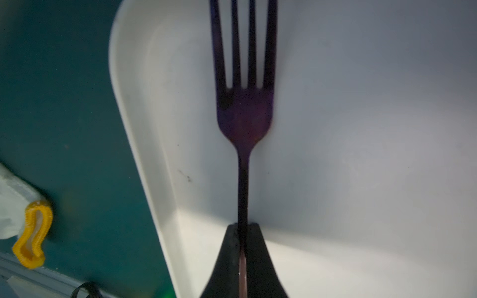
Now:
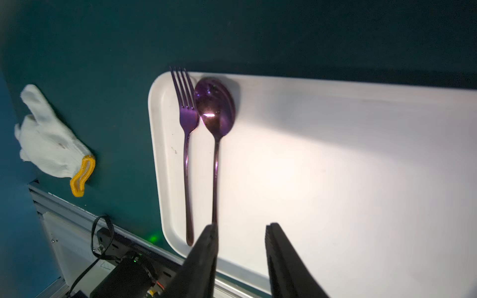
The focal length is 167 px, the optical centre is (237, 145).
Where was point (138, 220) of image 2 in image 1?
[138, 289]
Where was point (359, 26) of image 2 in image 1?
out of view
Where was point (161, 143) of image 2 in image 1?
[157, 166]
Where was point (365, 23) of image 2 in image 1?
out of view
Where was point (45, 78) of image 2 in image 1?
out of view
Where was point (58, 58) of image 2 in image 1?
out of view
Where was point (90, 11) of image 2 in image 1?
out of view
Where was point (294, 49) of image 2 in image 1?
out of view
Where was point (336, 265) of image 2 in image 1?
out of view
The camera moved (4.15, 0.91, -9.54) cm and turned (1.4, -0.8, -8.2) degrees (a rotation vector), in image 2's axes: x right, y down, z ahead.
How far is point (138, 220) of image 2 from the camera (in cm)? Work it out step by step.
Same point in image 1: (138, 289)
Lens distortion: small, but non-square pixels can throw off triangulation
Estimated depth ≈ 24.8 cm
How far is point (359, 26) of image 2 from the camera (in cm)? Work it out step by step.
Same point in image 1: out of view, so can't triangulate
Estimated depth ≈ 11.1 cm
